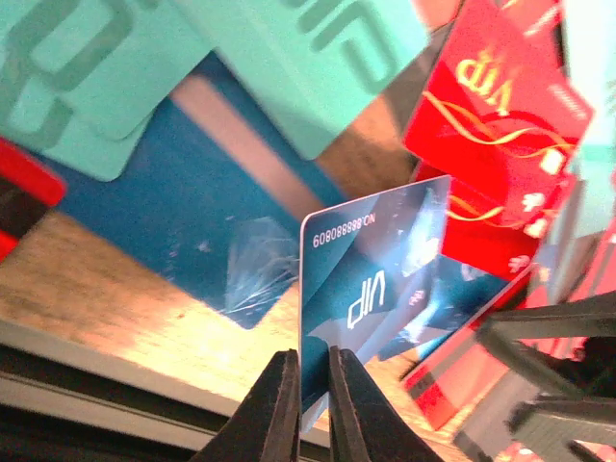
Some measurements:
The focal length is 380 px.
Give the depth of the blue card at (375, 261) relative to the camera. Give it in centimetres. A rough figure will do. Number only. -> 10
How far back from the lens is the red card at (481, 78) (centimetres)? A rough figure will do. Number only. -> 13
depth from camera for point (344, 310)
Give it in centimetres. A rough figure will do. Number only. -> 10
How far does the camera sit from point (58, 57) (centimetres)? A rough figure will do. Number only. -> 8
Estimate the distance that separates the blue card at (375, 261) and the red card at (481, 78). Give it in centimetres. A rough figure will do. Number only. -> 8
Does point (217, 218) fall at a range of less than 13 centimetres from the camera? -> yes
